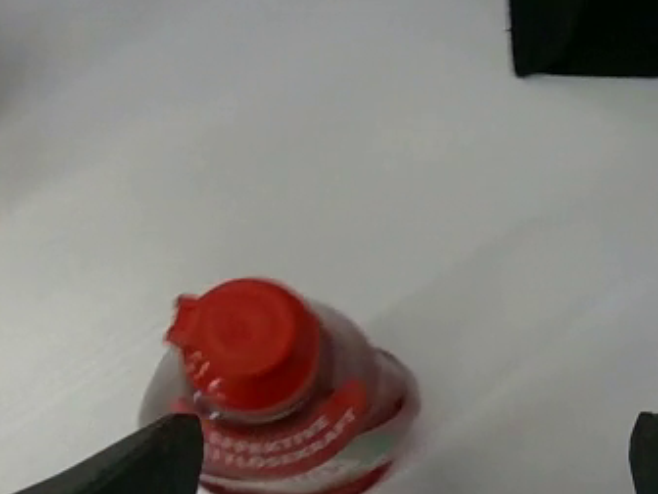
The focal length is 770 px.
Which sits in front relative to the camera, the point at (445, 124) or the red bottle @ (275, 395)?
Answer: The red bottle @ (275, 395).
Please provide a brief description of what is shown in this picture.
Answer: The picture shows a bottle with a red cap and a red label standing on a pale surface, with dark gripper fingers at the lower edges and part of a black object in the upper right corner.
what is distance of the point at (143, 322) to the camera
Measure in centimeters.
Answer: 36.5 centimeters.
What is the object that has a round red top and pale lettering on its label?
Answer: It is a bottle.
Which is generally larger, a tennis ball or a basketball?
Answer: A basketball is generally larger than a tennis ball.
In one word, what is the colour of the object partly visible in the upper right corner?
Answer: Black.
